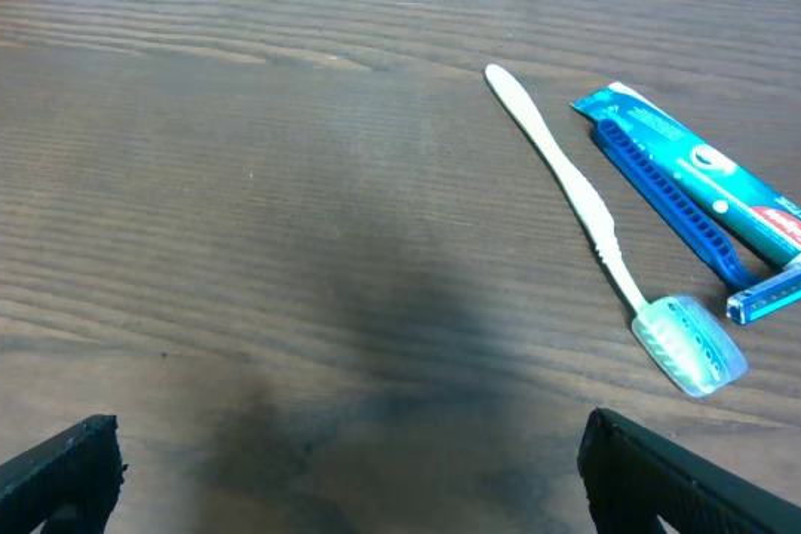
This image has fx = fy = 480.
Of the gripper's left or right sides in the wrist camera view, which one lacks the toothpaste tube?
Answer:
left
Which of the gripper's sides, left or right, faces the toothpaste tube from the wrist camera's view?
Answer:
right
